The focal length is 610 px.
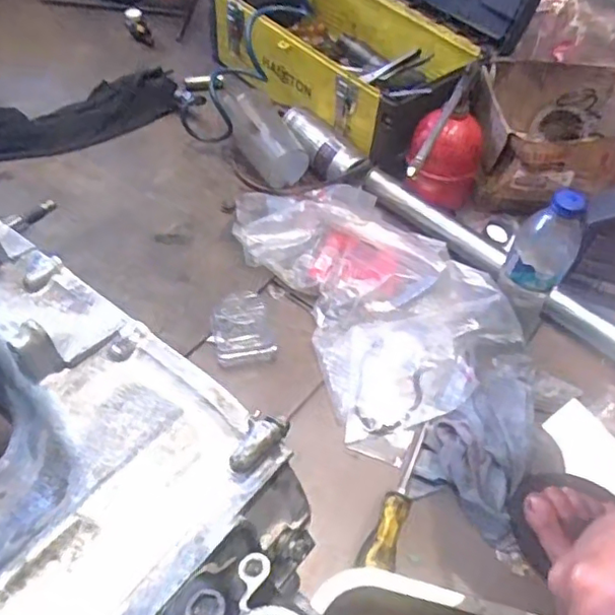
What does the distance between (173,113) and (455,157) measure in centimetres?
47.4

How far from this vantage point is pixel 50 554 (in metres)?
0.237

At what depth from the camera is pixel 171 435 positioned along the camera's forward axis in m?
0.269

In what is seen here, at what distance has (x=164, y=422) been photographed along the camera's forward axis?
0.890 feet

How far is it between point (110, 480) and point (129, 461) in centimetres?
1.1

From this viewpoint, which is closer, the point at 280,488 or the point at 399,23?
the point at 280,488

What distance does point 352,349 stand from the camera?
705 millimetres

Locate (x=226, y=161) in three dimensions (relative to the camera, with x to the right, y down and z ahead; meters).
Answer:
(-0.127, -0.229, 0.952)

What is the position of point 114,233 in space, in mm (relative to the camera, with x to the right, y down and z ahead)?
(-268, -102, 839)

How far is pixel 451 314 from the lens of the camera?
2.321ft

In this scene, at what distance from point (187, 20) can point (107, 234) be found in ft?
1.972

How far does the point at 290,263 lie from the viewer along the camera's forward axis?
76.9 cm

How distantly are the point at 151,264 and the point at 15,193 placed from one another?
0.854 ft

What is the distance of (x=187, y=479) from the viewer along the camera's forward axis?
26.4 cm

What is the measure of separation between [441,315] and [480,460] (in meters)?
0.167

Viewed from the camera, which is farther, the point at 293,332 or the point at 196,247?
the point at 196,247

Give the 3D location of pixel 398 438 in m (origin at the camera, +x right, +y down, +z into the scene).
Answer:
(0.099, 0.143, 0.661)

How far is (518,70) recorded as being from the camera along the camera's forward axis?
932mm

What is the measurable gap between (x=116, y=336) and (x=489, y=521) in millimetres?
445

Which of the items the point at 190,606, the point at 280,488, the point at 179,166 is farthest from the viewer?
the point at 179,166

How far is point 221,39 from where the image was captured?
1098 millimetres

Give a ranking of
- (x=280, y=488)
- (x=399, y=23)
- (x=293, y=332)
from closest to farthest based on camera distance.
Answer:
(x=280, y=488), (x=293, y=332), (x=399, y=23)

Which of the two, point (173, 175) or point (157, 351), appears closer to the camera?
point (157, 351)
